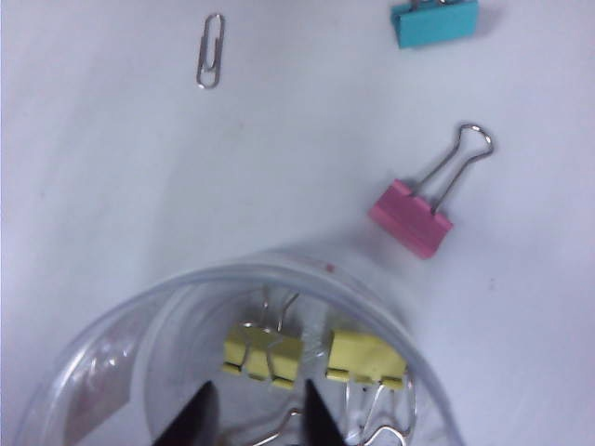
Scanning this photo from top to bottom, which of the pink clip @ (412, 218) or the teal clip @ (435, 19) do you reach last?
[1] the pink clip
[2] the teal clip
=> 1
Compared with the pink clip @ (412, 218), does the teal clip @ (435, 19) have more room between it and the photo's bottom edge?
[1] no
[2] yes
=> 2
